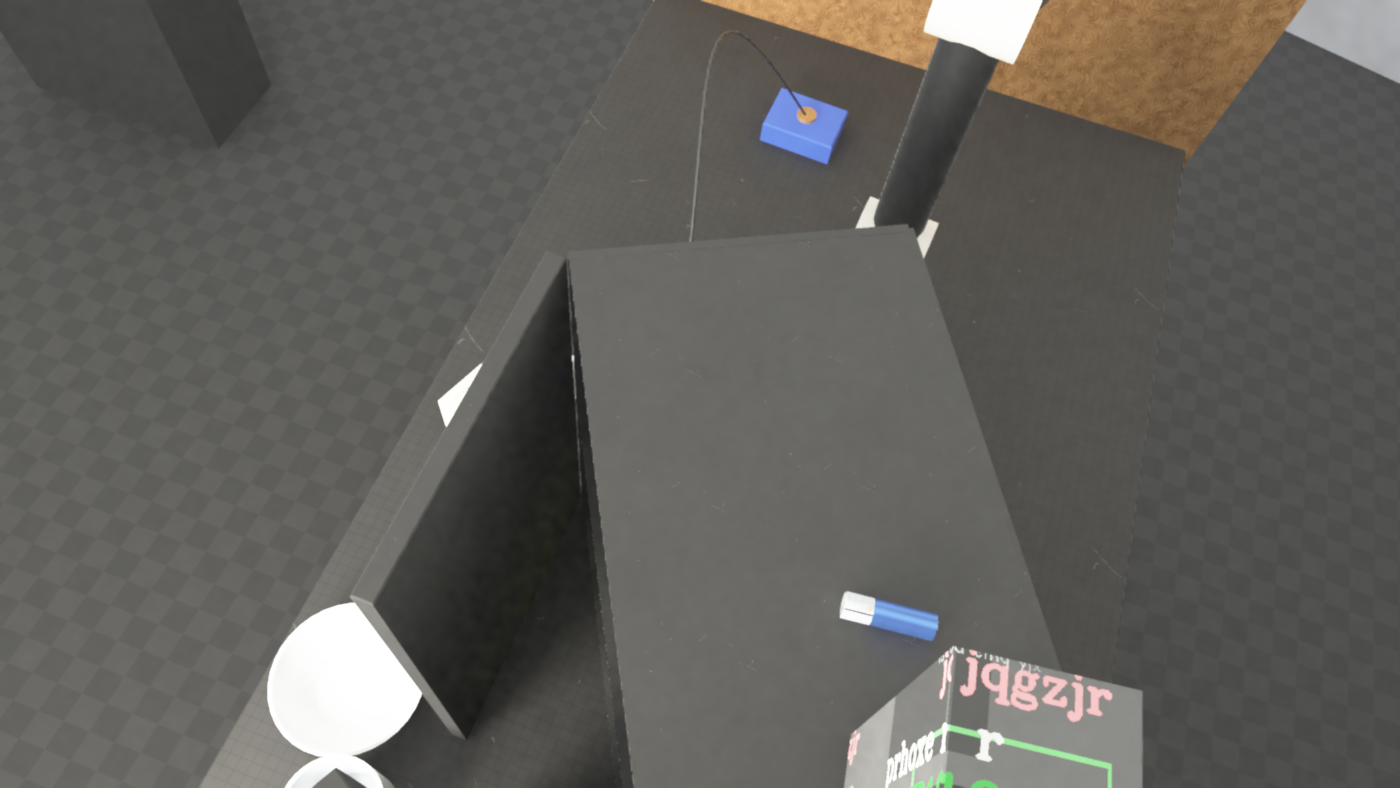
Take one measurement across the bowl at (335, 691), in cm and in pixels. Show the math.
Physical size ≈ 12.2 cm
Opposite edges: (292, 633), (376, 745)
Apparent size = √((376 - 292)² + (745 - 633)²) = 140 px
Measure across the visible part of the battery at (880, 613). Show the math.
Physical size ≈ 5.2 cm
Opposite edges: (841, 603), (937, 628)
Apparent size = √((937 - 841)² + (628 - 603)²) = 99 px
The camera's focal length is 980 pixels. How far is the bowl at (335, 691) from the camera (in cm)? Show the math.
Distance = focal length × physical size / apparent size = 980 × 12.2 / 140 = 85.4 cm
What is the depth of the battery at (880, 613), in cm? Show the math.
Distance = focal length × physical size / apparent size = 980 × 5.2 / 99 = 51.5 cm
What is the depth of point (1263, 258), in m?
2.34
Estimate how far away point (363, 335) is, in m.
2.04
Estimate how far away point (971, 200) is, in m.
1.21
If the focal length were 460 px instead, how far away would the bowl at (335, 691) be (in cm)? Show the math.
Distance = focal length × physical size / apparent size = 460 × 12.2 / 140 = 40.1 cm
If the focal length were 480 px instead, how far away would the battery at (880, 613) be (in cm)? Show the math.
Distance = focal length × physical size / apparent size = 480 × 5.2 / 99 = 25.2 cm
